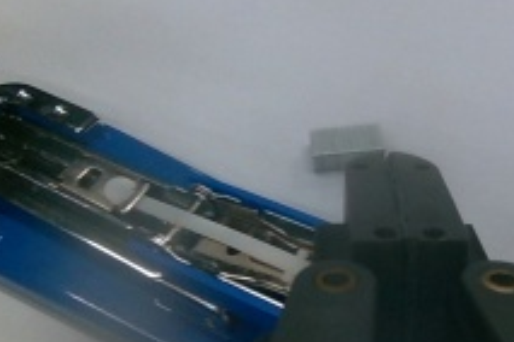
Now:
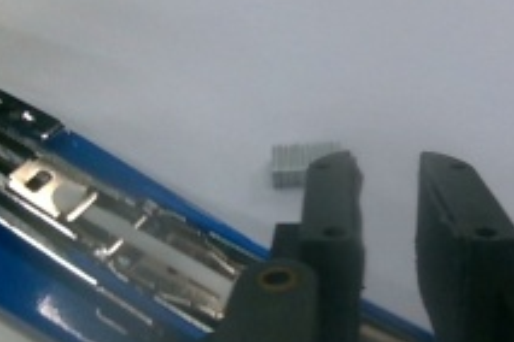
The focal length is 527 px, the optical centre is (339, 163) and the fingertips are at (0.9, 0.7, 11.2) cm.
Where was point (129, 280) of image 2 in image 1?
[189, 262]
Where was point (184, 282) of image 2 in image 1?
[246, 262]
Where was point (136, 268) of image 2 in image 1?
[194, 251]
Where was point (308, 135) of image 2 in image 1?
[339, 118]
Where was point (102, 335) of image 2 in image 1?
[162, 325]
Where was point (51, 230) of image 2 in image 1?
[105, 223]
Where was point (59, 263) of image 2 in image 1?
[113, 257]
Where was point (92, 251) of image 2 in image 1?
[150, 238]
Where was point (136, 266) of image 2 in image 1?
[194, 250]
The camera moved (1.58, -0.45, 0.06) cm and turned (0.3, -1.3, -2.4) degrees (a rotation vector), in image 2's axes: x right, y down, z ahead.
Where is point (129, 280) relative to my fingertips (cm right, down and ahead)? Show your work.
In image 1: (189, 262)
Lens distortion: small
Without the rotation = (189, 262) rotated by (-0.3, 1.3, 2.4) degrees = (198, 258)
Shift in x = 198 - 129 = 69 px
Pixels from centre = 198 - 339 = -141 px
Depth = (focal length * move right - pixels from centre * move ahead) / shift = (527 * 1.58 - (-141) * 0.06) / 69 = (832.66 - (-8.46)) / 69 = 841.12 / 69 = 12.2 cm
Right of the camera = (x - centre x) * depth / focal length = (129 - 339) * 12.2 / 527 = -4.9 cm
Down from the camera = (y - centre y) * depth / focal length = (280 - 163) * 12.2 / 527 = 2.7 cm
From the fingertips = (right, down, depth) - fingertips = (-4.9, 2.7, 12.2) - (0.9, 0.7, 11.2) = (-5.8, 2.0, 1.0) cm
Between the fingers? no
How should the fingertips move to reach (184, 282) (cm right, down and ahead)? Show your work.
In image 1: (246, 262)
Lens distortion: small
Without the rotation = (246, 262) rotated by (-0.3, 1.3, 2.4) degrees = (254, 261)
Shift in x = 254 - 184 = 70 px
Pixels from centre = 254 - 339 = -85 px
Depth = (focal length * move right - pixels from centre * move ahead) / shift = (527 * 1.58 - (-85) * 0.06) / 70 = (832.66 - (-5.1)) / 70 = 837.76 / 70 = 12.0 cm
Right of the camera = (x - centre x) * depth / focal length = (184 - 339) * 12.0 / 527 = -3.5 cm
Down from the camera = (y - centre y) * depth / focal length = (282 - 163) * 12.0 / 527 = 2.7 cm
From the fingertips = (right, down, depth) - fingertips = (-3.5, 2.7, 12.0) - (0.9, 0.7, 11.2) = (-4.4, 2.0, 0.8) cm
Between the fingers? no
